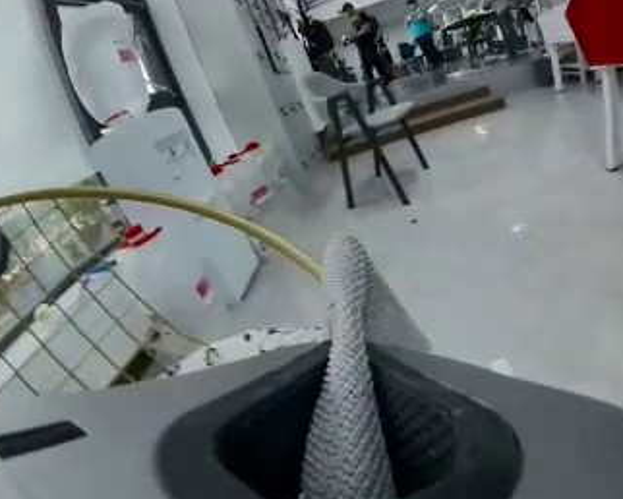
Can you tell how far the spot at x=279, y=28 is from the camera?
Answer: The spot at x=279, y=28 sits about 7.7ft away.
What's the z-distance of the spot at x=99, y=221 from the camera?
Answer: I'd say 4.6ft.
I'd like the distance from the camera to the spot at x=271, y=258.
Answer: Its depth is about 4.9ft.
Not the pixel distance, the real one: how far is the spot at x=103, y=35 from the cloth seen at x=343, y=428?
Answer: It's about 4.4ft.
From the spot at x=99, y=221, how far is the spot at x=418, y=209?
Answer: Roughly 5.4ft.
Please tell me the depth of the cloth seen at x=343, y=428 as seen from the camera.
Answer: It's 0.3ft away.
